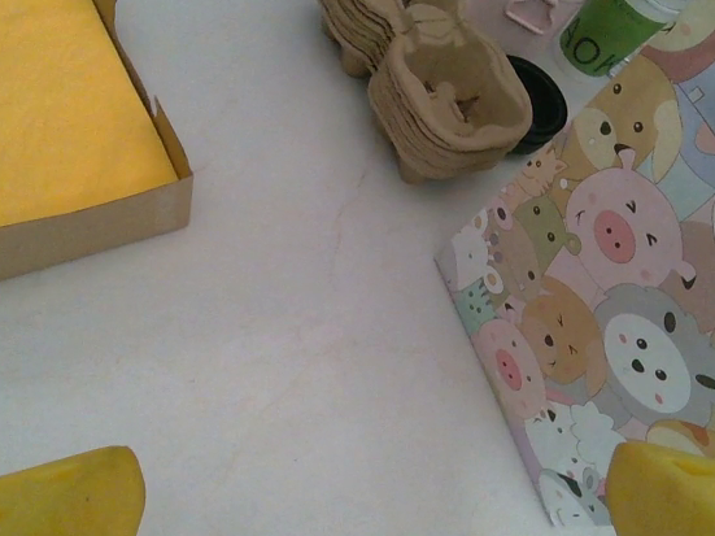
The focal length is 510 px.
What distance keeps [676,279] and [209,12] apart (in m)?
0.392

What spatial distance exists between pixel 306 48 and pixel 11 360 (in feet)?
1.063

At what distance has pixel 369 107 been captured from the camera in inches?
17.25

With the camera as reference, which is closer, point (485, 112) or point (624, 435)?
point (624, 435)

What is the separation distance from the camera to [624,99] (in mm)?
228

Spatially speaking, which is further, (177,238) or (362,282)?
(362,282)

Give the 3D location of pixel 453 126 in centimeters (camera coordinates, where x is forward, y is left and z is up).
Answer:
(40.4, -7.6, 11.1)

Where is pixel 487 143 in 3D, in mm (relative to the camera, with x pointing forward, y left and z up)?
(356, -90, 87)

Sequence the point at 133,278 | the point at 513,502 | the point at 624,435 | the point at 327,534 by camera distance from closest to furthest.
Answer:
the point at 624,435, the point at 327,534, the point at 133,278, the point at 513,502

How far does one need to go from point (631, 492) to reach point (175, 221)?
0.295 metres

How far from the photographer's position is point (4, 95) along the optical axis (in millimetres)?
310

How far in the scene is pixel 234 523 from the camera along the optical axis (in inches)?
10.86

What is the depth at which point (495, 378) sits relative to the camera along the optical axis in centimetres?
35.5

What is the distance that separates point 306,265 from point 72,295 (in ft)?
0.476

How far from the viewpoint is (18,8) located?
335mm

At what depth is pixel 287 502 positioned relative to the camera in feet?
0.950

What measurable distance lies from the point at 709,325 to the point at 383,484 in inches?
7.89

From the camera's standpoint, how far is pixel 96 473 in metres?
0.080

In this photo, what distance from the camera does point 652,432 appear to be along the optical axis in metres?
0.249

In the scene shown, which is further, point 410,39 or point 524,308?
point 410,39

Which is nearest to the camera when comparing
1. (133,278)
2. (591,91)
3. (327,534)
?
(327,534)

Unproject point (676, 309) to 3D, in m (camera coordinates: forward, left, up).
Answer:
(0.223, -0.142, -0.019)

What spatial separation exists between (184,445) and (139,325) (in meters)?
0.076
